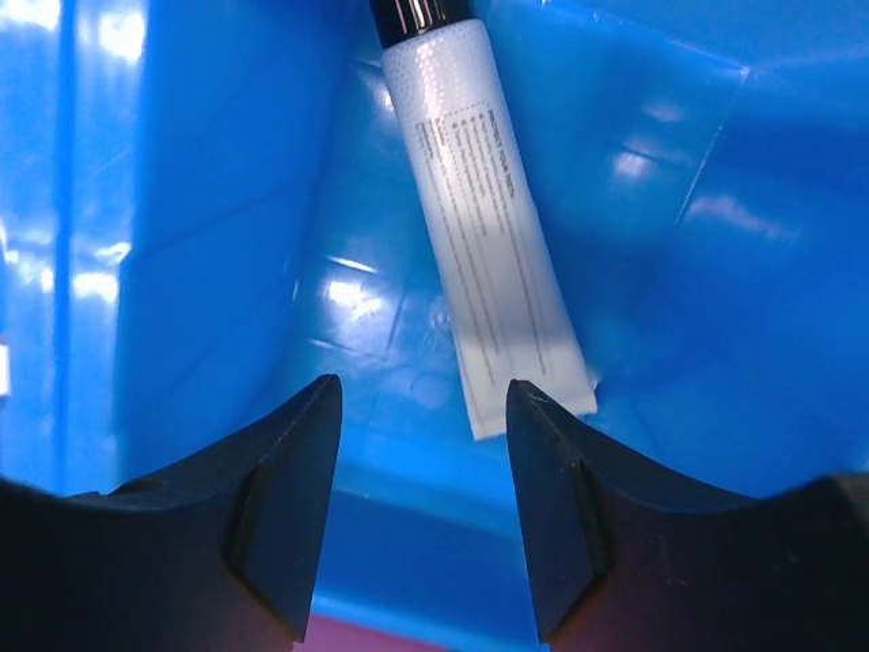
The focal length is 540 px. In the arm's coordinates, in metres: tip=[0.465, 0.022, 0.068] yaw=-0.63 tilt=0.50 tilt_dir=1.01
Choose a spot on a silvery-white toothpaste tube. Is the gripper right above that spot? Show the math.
Silvery-white toothpaste tube: at (511, 325)
Going straight down, the gripper lands at: (429, 317)
Gap right in the image: about 0.029 m
Gap up in the image: about 0.005 m
Image right, in the arm's axes = (cos(yaw), sin(yaw)) = (cos(-0.63), sin(-0.63)) = (0.808, -0.589)
Image up, in the arm's axes = (-sin(yaw), cos(yaw)) = (0.589, 0.808)
Move = gap right * image right + gap up * image up = 0.029 * (0.808, -0.589) + 0.005 * (0.589, 0.808) = (0.026, -0.013) m
Goal = tip + move = (0.465, 0.022) + (0.026, -0.013) = (0.491, 0.009) m
Length of the move = sqrt(0.026^2 + (-0.013)^2) = 0.029 m
Lined up (within 0.02 m)? 0.029 >= 0.02, so no
